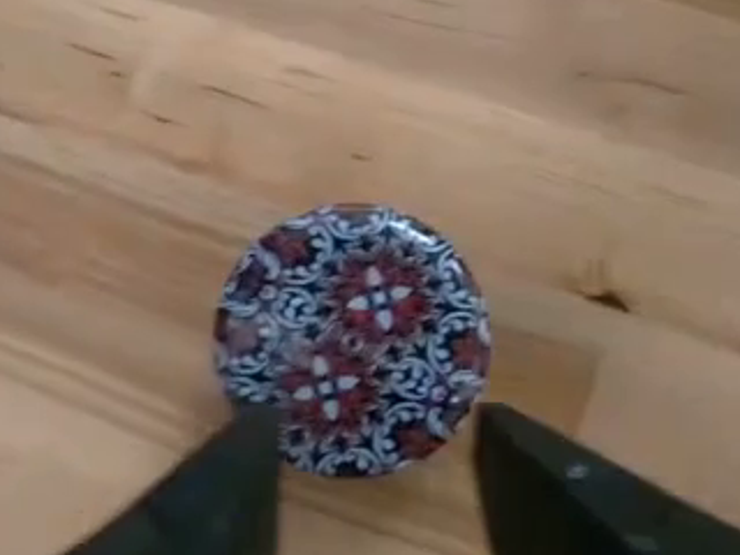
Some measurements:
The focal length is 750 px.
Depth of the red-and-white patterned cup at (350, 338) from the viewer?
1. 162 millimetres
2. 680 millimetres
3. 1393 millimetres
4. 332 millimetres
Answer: 1. 162 millimetres
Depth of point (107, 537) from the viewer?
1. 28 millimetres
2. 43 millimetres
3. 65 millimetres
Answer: 3. 65 millimetres
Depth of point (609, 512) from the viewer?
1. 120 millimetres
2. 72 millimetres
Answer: 2. 72 millimetres
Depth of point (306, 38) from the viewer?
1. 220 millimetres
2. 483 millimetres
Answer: 1. 220 millimetres
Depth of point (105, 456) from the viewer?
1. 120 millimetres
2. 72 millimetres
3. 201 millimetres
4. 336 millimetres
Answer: 3. 201 millimetres
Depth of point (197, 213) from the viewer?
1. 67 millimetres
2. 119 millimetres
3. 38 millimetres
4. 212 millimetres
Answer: 4. 212 millimetres
